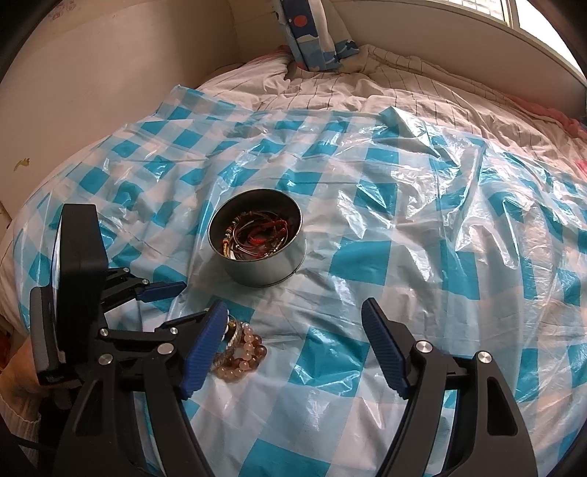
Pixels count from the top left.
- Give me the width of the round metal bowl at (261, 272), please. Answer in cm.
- 9.0 cm
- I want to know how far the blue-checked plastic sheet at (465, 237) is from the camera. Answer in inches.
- Maybe 7.9 in.
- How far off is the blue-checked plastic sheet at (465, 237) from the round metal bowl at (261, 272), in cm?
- Straight line: 22.7 cm.
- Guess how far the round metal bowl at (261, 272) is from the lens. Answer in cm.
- Depth: 21.1 cm.
